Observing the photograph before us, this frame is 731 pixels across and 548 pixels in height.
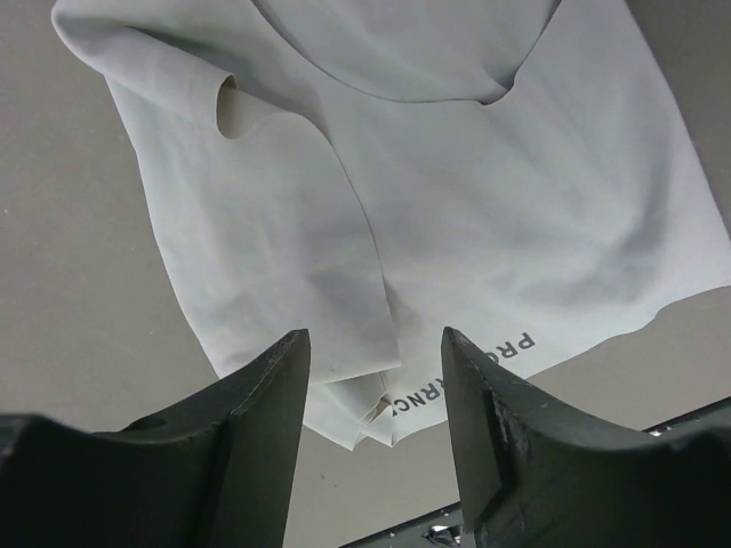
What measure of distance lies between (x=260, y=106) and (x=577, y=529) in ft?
0.473

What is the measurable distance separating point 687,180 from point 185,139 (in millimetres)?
182

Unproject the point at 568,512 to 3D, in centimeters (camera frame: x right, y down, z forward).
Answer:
(2.5, 3.0, 5.6)

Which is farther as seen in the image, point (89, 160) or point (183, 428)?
point (89, 160)

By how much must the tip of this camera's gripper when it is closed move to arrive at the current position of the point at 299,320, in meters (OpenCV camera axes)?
(-0.032, 0.001, 0.045)

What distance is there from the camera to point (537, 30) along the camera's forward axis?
0.448ft

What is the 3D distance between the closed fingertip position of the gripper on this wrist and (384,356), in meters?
0.037

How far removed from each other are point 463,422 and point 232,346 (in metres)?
0.128

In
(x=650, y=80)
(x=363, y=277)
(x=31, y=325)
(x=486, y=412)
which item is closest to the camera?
(x=486, y=412)

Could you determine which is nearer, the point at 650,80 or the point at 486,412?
the point at 486,412

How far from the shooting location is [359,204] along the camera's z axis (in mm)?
173

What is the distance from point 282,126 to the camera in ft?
0.544

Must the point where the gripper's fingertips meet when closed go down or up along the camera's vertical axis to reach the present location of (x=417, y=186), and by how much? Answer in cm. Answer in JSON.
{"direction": "up", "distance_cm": 5.2}

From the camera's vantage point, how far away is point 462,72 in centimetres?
14.6

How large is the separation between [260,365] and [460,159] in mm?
100

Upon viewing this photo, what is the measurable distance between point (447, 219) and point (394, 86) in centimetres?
5.1

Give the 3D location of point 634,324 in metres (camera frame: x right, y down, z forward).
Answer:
(0.101, 0.019, 0.170)

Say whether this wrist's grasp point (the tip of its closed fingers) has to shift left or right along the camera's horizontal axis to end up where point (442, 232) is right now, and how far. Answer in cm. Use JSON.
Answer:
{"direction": "right", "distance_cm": 2.6}

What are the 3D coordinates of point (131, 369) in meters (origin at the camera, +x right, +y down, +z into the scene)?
(-0.130, 0.051, 0.240)

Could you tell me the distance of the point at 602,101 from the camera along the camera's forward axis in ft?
0.463

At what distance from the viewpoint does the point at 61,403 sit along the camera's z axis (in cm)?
26.6

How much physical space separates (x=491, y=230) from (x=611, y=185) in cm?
4.2

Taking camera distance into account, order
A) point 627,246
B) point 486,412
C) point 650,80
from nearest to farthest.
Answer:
point 486,412 → point 650,80 → point 627,246

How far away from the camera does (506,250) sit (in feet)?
0.553

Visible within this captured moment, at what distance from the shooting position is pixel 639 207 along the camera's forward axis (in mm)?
152

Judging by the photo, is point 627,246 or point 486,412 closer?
point 486,412

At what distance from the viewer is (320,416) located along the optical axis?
8.72 inches
